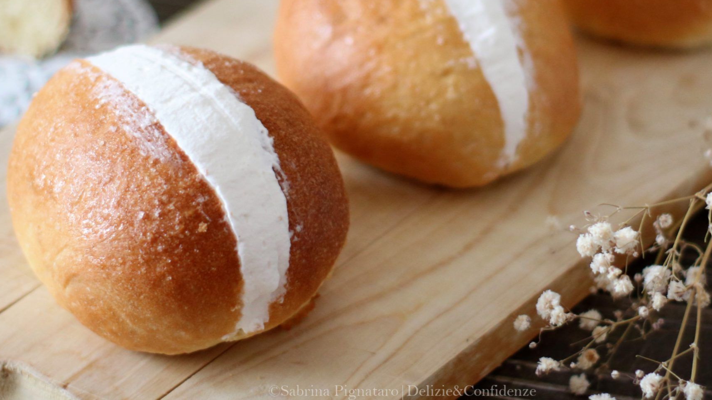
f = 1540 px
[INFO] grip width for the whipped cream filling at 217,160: 2.1 centimeters
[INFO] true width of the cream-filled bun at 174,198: 8.8 centimeters
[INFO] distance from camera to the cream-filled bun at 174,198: 39.3 centimeters
